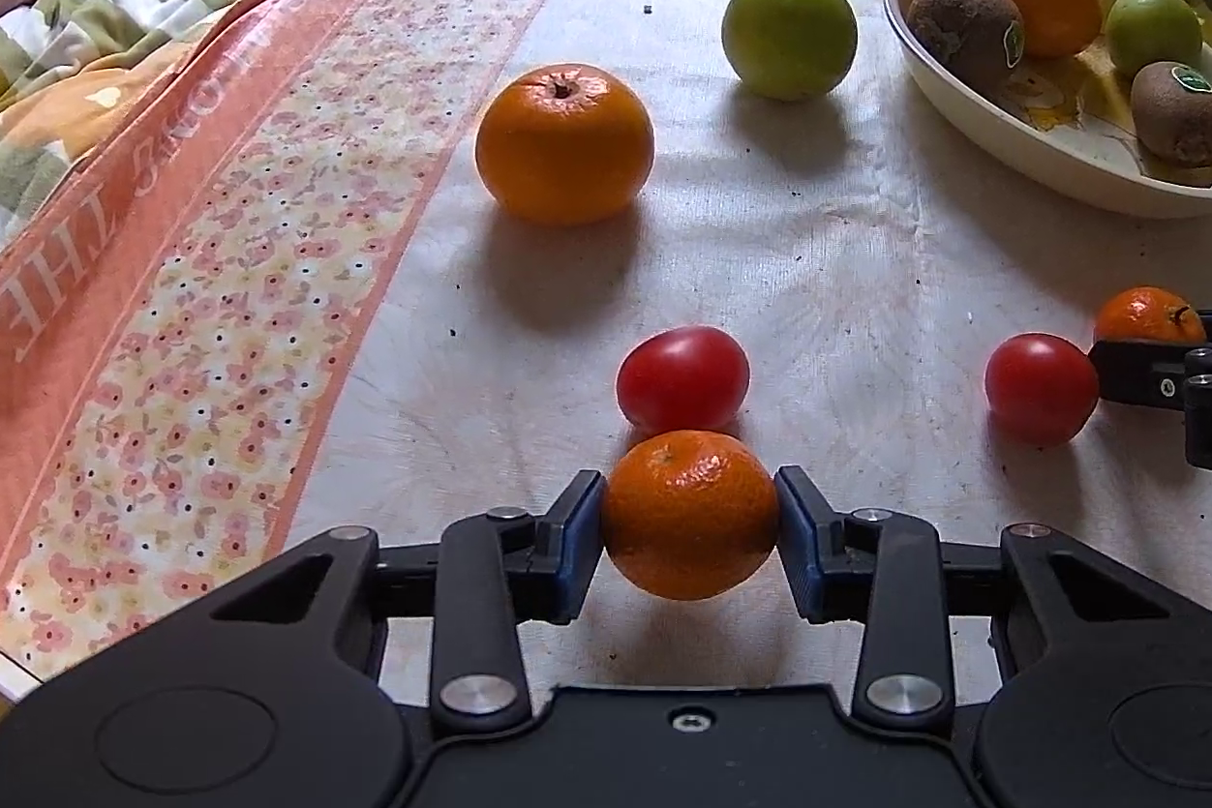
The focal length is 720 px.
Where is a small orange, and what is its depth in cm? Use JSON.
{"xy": [689, 509], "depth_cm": 13.0}
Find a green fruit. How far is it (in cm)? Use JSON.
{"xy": [791, 33], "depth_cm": 26.3}
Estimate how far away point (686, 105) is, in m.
0.288
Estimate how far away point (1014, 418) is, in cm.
18.7
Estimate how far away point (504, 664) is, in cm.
6.7
